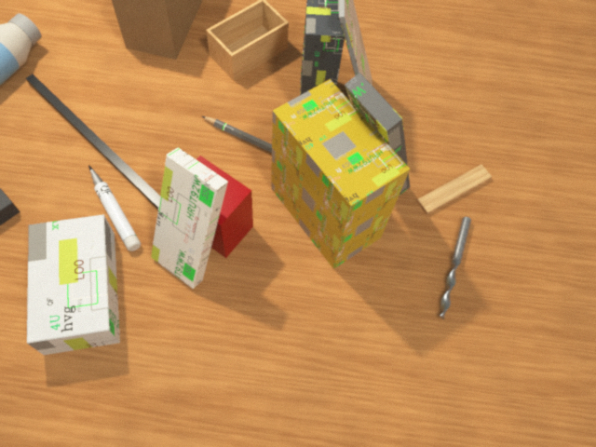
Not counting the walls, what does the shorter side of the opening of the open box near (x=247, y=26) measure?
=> 3.7 cm
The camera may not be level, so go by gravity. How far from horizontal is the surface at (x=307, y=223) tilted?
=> 90°
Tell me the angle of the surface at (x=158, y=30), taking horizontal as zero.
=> 90°
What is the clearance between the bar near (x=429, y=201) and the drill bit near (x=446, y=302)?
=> 2.0 cm
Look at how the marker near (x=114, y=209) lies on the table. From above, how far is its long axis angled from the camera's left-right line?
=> 58°
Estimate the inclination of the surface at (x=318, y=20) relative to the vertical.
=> 90°
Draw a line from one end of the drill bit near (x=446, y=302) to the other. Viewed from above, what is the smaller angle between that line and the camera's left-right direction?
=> 70°
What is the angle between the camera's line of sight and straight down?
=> 26°
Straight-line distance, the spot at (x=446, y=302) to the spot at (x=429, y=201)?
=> 9.8 cm
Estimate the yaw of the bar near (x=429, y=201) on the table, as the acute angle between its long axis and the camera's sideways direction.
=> 31°
